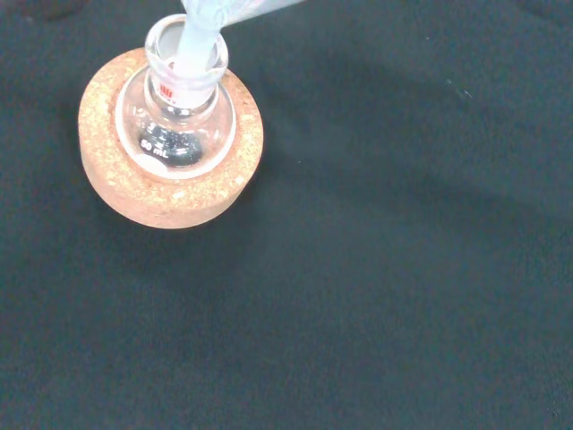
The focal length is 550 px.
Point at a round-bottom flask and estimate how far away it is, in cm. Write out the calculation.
Position in the image: (175, 121)
Edge pixels: (131, 77), (235, 127)
Size in the image = √((235 - 131)² + (127 - 77)²) = 115 px
Physical size ≈ 4.7 cm
Depth = focal length · physical size / size in the image = 550 · 4.7 / 115 = 22.5 cm
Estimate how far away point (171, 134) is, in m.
0.221
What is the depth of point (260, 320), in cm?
25.3
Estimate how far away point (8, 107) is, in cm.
24.6
